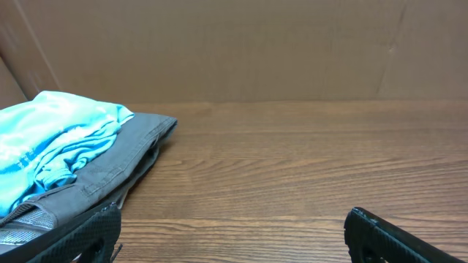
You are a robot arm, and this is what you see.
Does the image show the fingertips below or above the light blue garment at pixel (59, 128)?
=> Below
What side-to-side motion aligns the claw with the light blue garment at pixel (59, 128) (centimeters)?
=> Left 23.1 cm
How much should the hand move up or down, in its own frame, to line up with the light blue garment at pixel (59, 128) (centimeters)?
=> Down 5.9 cm
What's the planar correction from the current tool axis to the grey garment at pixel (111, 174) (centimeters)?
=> Left 14.9 cm / down 9.9 cm
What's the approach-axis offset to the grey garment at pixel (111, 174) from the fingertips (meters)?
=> About 0.163 m
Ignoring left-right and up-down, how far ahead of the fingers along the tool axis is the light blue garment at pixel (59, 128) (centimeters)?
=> About 20.9 cm
